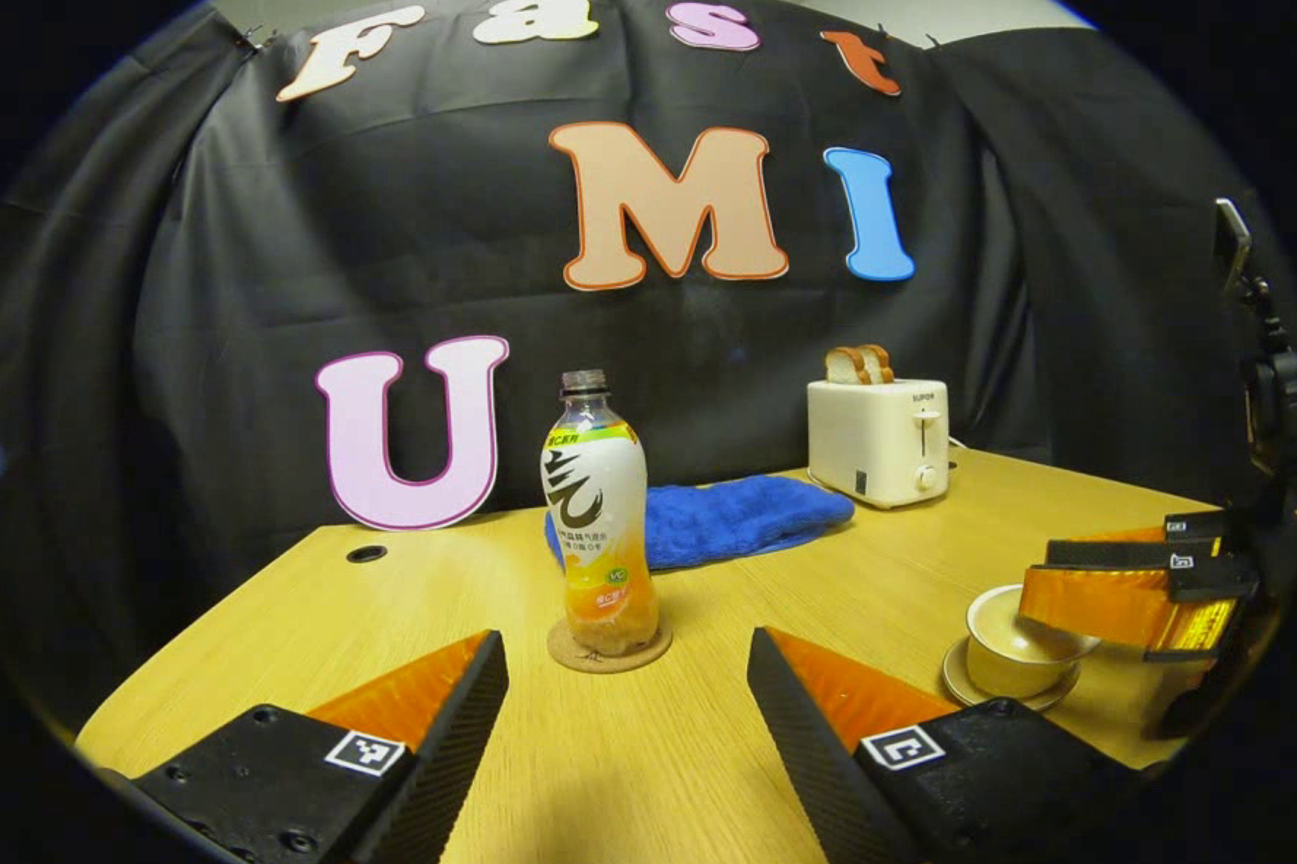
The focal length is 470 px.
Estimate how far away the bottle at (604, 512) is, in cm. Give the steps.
Real size ≈ 5.1 cm
Opposite edges: (552, 518), (643, 508)
Apparent size = √((643 - 552)² + (518 - 508)²) = 92 px
Distance = focal length × real size / apparent size = 470 × 5.1 / 92 = 26.1 cm
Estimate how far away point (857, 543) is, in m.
0.398
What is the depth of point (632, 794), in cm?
14.8
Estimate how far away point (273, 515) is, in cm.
56.2
